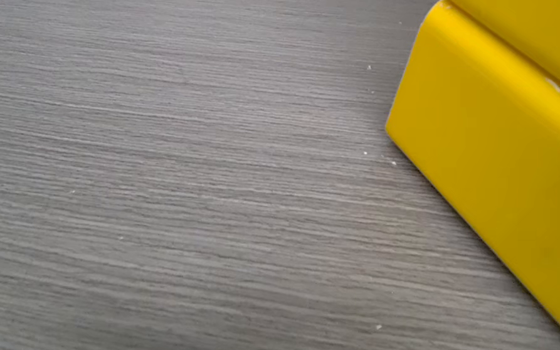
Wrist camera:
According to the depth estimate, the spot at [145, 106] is 0.238m from the camera.
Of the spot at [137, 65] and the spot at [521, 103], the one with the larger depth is the spot at [137, 65].
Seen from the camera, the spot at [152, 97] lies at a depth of 0.244m.
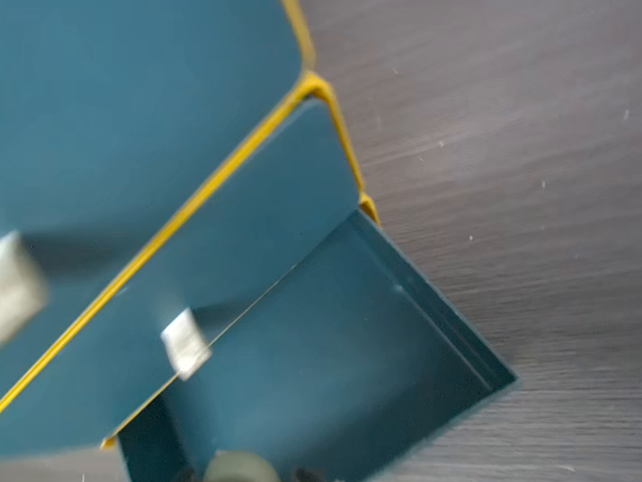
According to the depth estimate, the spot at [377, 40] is 0.312m from the camera.
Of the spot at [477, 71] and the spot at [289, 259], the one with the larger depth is the spot at [477, 71].
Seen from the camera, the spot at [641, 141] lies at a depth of 0.229m.
